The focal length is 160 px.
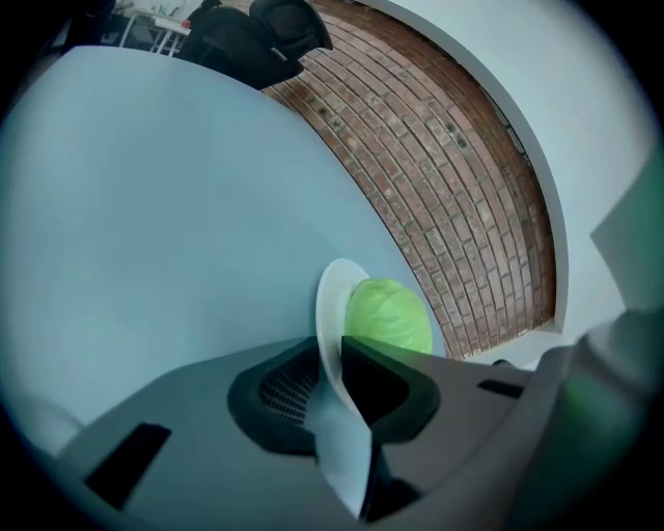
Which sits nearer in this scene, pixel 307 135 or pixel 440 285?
pixel 307 135

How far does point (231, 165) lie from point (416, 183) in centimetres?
60.2

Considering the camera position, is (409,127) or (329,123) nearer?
(409,127)

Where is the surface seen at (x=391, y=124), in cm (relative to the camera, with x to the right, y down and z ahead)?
(22.6, -52.0, 45.1)

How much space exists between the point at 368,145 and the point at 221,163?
0.595 m

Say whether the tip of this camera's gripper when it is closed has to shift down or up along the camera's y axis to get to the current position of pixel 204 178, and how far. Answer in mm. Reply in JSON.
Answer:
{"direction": "up", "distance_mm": 117}

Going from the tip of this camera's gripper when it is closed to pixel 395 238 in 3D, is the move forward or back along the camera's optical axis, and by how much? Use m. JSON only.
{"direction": "forward", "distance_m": 0.499}

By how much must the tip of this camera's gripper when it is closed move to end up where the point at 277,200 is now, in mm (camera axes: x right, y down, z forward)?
(-63, -118, 40)

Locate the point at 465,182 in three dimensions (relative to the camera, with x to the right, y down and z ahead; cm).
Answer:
(49.3, -30.0, 43.3)

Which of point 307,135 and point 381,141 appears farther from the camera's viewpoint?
point 381,141

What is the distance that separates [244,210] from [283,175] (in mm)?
100

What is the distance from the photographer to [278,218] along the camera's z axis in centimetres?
14.0

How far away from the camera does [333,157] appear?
0.518 m

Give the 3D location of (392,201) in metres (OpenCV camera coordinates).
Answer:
(0.238, -0.239, 0.562)

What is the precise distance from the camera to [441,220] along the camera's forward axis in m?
0.518

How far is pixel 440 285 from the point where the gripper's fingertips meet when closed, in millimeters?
684

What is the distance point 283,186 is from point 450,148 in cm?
63.3

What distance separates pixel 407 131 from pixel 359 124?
0.605 ft

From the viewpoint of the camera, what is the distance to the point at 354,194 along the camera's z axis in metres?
0.451

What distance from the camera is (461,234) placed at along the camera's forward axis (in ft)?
1.657

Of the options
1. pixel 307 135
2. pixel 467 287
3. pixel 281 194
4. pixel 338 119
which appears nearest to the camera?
pixel 281 194

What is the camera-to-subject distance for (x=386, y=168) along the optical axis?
52.4 centimetres

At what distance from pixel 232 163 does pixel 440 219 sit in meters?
0.653

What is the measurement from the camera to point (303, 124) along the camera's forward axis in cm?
45.8

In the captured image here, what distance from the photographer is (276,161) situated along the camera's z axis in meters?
0.185

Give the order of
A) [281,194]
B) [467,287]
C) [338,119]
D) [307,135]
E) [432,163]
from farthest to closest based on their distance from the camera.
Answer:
[467,287]
[338,119]
[432,163]
[307,135]
[281,194]

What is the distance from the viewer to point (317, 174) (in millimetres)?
286
